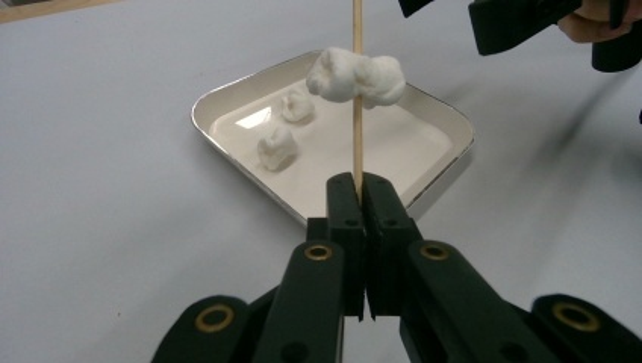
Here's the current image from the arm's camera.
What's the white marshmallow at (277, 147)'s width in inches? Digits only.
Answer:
0.9
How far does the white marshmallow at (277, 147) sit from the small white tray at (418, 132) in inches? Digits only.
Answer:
4.4
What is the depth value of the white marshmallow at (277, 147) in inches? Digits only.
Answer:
7.6
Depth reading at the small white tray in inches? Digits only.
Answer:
9.6
